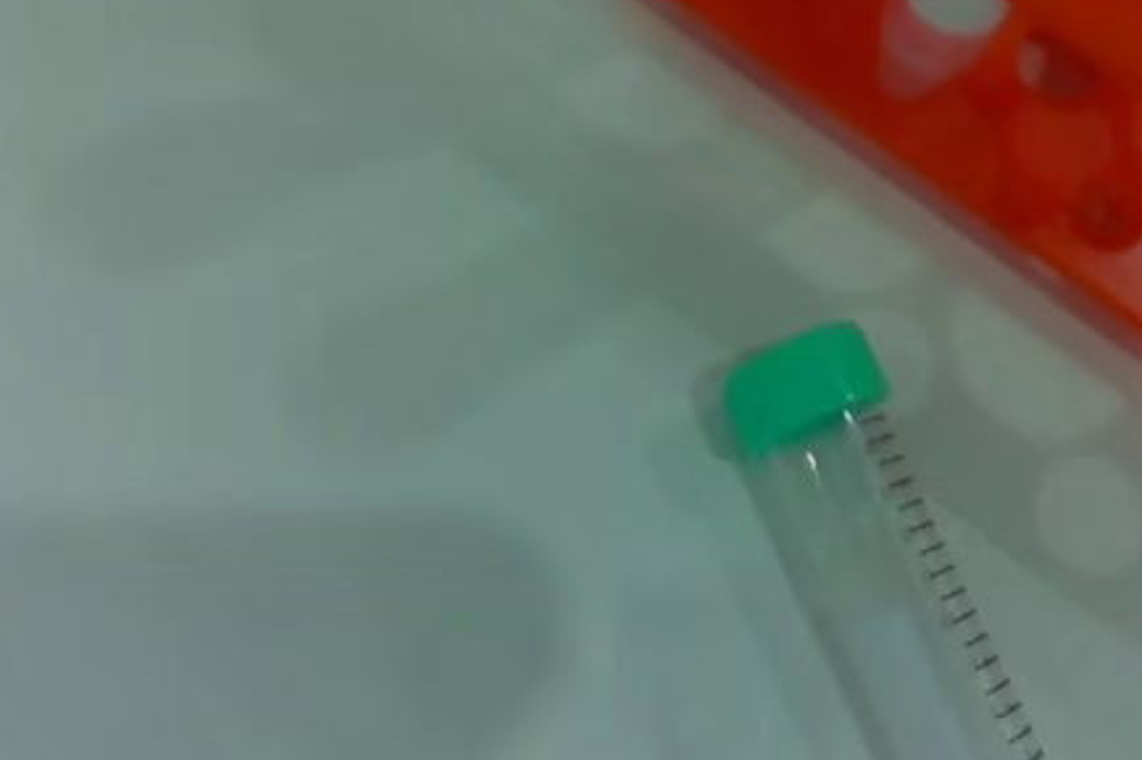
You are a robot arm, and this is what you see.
Actual length of the green cap at pixel 798,385, please. 2.1 cm
From the camera, how far is the green cap at pixel 798,385? 20.4 cm
open gripper how much for the green cap at pixel 798,385? 1.2 cm
